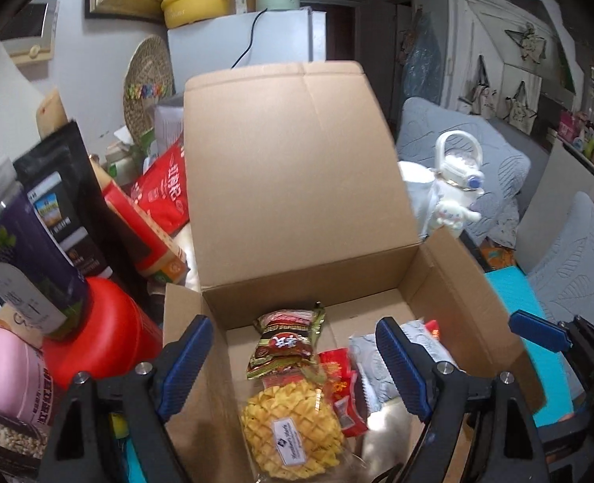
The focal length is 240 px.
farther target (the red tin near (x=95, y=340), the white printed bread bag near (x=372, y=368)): The white printed bread bag
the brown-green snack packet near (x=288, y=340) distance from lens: 19.7 cm
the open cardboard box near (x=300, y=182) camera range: 22.7 cm
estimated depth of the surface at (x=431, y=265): 23.1 cm
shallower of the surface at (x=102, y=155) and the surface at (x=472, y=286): The surface at (x=472, y=286)
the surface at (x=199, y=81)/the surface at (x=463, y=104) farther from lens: The surface at (x=463, y=104)
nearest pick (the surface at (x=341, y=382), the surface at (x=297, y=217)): The surface at (x=341, y=382)
